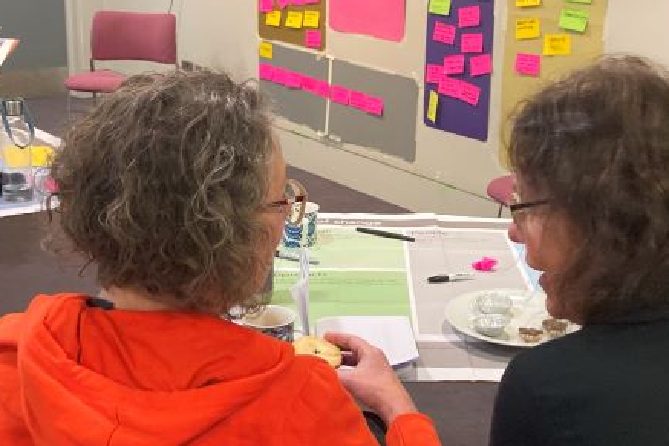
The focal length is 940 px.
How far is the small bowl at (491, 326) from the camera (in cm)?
162.6
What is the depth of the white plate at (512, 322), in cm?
168.7
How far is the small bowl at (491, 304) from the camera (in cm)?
170.3
